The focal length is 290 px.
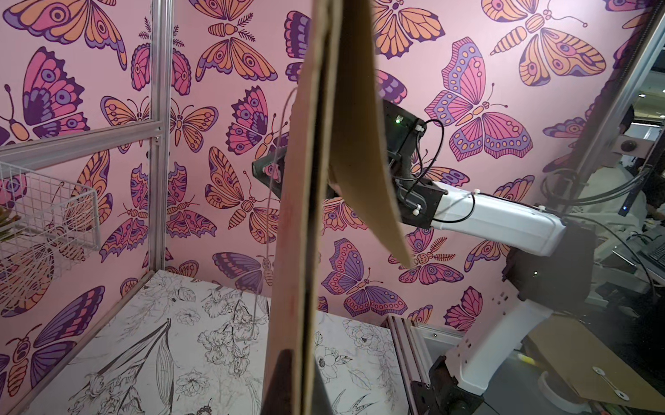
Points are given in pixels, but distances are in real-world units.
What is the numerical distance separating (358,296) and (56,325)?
719mm

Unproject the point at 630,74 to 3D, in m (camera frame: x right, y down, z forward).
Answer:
(0.604, -0.256, 0.670)

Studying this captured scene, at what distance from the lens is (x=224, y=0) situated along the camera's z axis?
2.058 feet

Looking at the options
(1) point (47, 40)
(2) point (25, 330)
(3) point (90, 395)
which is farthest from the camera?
(3) point (90, 395)

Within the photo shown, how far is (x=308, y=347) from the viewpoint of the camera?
0.076 meters

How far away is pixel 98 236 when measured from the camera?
541 mm

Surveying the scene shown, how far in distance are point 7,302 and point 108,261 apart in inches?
9.06

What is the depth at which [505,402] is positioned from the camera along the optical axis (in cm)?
74.6

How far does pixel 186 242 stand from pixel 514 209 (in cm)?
80.3

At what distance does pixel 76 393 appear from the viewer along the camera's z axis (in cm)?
46.7

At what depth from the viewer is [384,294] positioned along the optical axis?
88.2 cm

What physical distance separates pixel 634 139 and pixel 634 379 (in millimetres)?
603

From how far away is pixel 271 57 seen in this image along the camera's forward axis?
66.8cm

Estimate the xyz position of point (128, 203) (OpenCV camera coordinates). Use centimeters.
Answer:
(-51.1, -1.0, 66.2)

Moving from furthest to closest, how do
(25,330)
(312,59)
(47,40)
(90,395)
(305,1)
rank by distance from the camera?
(305,1) > (90,395) > (25,330) > (47,40) > (312,59)

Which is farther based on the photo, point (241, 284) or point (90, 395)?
point (241, 284)

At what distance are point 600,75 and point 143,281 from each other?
1.214 meters

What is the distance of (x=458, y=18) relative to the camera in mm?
656

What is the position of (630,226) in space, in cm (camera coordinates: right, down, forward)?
(57.3, 3.4, 63.9)

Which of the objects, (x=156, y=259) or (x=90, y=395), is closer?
(x=90, y=395)

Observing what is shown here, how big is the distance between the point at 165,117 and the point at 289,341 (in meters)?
0.784

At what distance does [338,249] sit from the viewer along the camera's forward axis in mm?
831

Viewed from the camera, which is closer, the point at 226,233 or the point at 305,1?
the point at 305,1
